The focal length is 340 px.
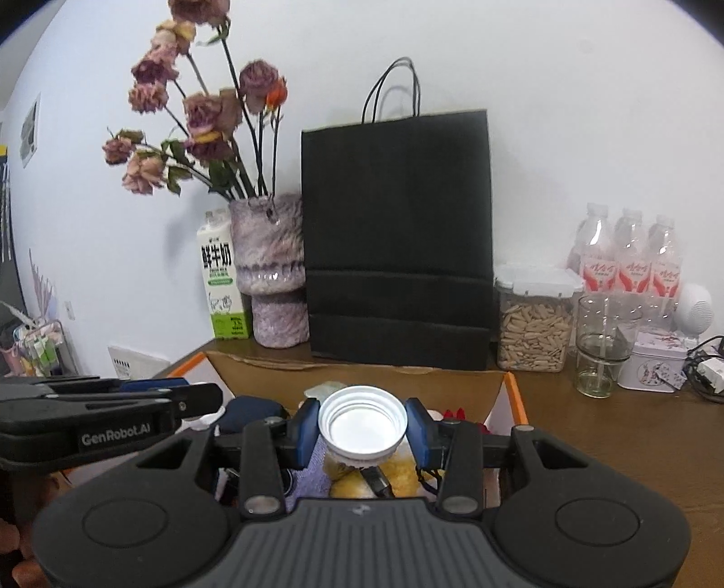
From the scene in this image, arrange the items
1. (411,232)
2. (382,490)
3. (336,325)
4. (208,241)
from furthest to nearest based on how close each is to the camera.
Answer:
(208,241) > (336,325) > (411,232) > (382,490)

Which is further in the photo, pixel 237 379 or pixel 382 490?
pixel 237 379

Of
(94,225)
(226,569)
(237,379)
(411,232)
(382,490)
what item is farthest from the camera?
(94,225)

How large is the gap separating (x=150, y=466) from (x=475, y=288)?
37.9 centimetres

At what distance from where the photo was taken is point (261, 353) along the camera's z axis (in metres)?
0.53

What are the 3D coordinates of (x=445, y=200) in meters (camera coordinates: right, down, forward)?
(0.095, -0.146, 0.363)

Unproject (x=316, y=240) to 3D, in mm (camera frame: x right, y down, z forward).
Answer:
(-64, -117, 446)

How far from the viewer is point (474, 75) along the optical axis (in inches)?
14.68

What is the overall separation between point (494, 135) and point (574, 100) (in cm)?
14.7

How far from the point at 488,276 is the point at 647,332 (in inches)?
9.88

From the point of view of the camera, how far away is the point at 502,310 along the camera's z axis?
15.52 inches

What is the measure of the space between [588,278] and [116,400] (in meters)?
0.49

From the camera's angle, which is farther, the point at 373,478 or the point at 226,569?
the point at 373,478

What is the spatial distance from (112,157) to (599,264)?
0.79 meters

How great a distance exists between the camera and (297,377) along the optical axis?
340 mm

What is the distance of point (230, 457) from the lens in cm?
8.7

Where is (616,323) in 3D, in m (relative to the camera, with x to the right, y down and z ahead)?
(0.325, -0.004, 0.342)

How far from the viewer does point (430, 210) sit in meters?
0.38

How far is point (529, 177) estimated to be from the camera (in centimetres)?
41.0

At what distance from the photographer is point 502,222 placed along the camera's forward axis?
452 millimetres

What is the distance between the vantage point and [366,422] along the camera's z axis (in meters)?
0.13

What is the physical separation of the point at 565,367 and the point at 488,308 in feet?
0.50
